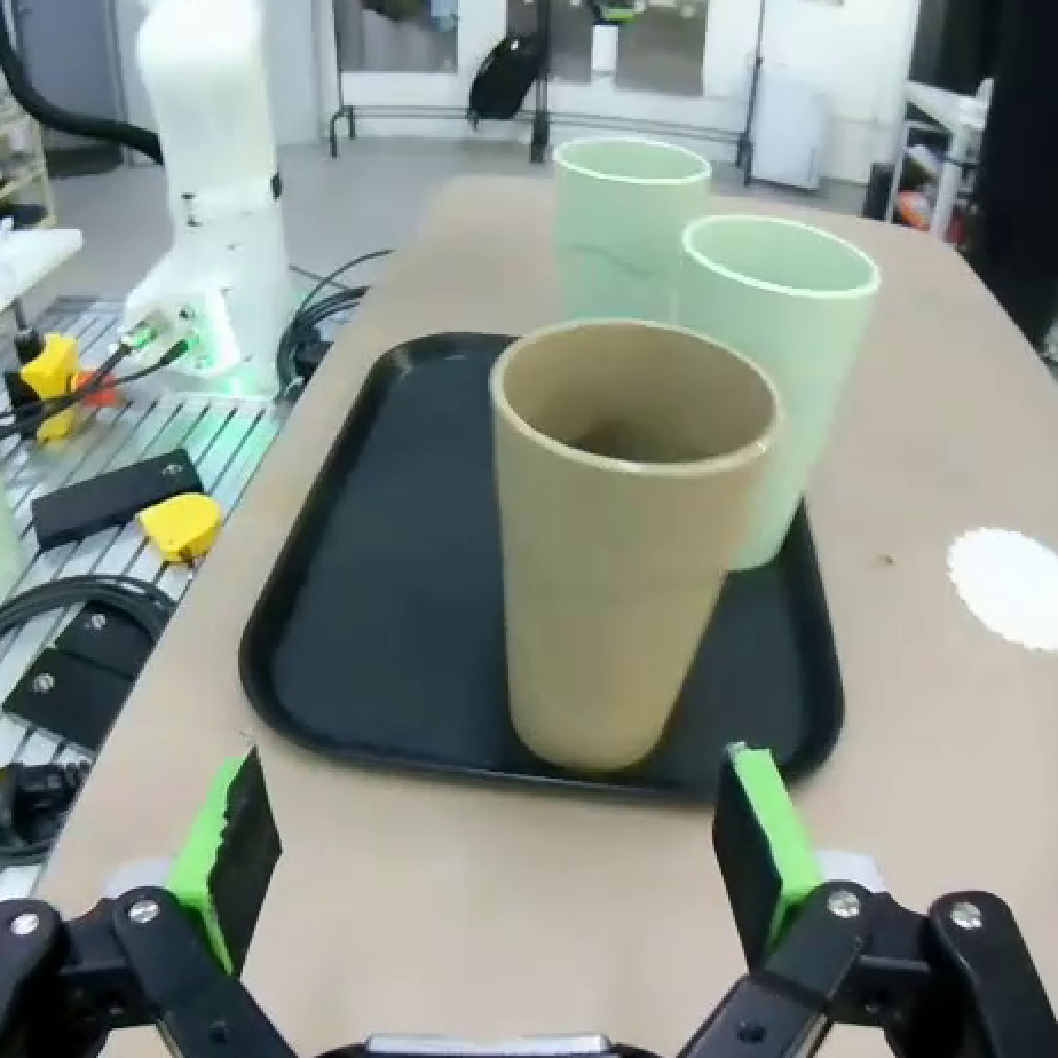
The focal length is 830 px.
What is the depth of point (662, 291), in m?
0.43
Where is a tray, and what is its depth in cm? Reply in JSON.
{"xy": [374, 635], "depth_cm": 37.3}
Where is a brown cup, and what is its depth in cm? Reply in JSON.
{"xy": [633, 427], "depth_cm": 28.7}
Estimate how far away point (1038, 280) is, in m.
1.74
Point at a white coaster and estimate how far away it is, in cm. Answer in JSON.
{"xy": [1024, 594], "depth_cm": 38.9}
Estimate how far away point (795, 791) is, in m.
0.31
